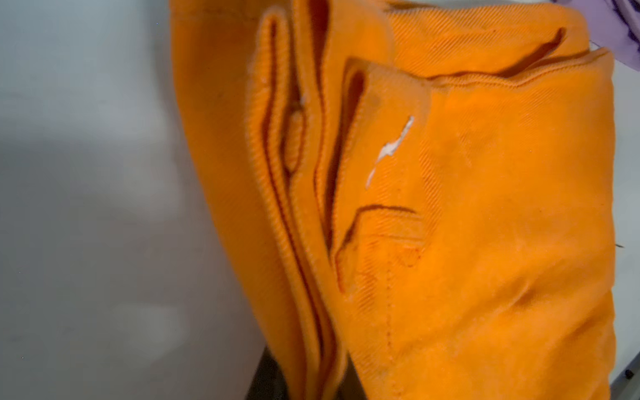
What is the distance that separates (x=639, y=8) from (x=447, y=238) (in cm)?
36.4

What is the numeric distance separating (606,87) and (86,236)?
0.314 meters

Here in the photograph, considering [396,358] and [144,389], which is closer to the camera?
[144,389]

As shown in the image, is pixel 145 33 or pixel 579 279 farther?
pixel 579 279

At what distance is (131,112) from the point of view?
0.268 ft

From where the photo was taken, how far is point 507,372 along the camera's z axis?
0.543ft

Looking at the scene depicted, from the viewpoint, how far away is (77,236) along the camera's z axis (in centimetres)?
7.8

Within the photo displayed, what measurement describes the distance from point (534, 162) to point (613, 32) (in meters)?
0.244

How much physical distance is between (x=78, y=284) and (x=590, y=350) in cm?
29.1

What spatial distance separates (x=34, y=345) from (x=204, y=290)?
0.045m

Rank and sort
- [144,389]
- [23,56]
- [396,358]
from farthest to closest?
[396,358] > [144,389] > [23,56]

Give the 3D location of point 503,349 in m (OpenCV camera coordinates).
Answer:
(0.099, 0.075, 0.161)

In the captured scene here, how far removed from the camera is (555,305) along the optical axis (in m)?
0.184

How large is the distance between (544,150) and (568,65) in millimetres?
53

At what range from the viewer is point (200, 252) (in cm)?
9.7

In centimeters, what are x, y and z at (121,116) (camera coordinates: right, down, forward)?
(-6.0, -2.3, 8.1)

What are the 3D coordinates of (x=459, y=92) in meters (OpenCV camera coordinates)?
(0.067, -0.049, 0.137)

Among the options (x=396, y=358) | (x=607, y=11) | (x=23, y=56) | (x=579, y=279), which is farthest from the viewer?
(x=607, y=11)

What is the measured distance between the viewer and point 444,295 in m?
0.135

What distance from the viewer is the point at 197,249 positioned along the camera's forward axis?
96 mm

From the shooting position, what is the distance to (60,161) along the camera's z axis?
7.4 centimetres

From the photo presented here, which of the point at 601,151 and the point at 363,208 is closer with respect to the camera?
the point at 363,208

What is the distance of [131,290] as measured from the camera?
8.7cm
